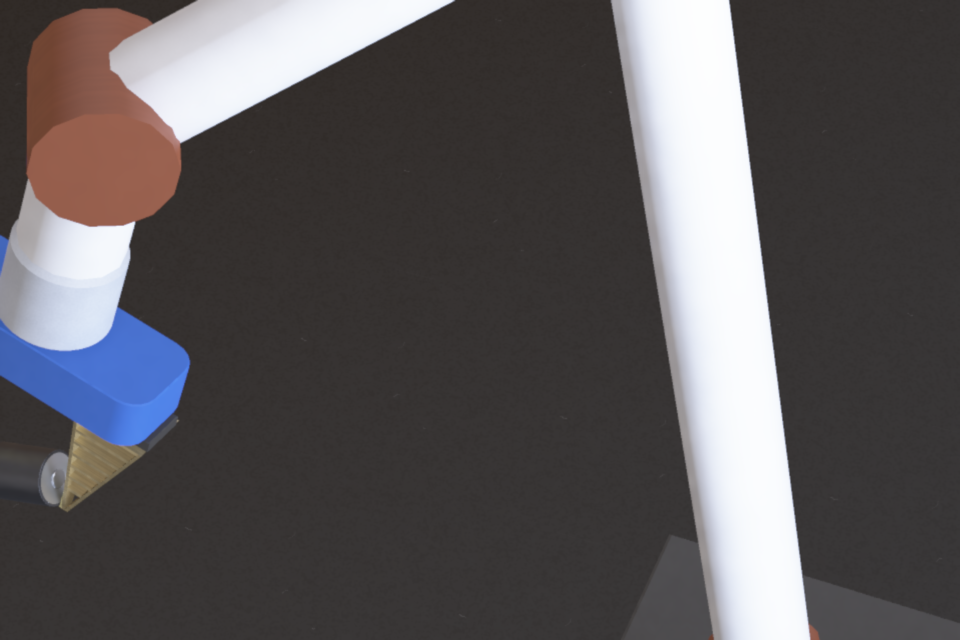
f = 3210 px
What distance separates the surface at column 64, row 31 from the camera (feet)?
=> 4.3
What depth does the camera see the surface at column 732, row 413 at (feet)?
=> 4.7
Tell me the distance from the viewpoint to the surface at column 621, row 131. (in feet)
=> 10.8
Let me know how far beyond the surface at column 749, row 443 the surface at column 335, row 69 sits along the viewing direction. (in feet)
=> 6.2
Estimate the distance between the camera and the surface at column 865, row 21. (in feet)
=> 11.3
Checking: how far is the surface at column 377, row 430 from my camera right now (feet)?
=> 9.8
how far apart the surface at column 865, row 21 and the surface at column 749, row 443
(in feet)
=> 6.7
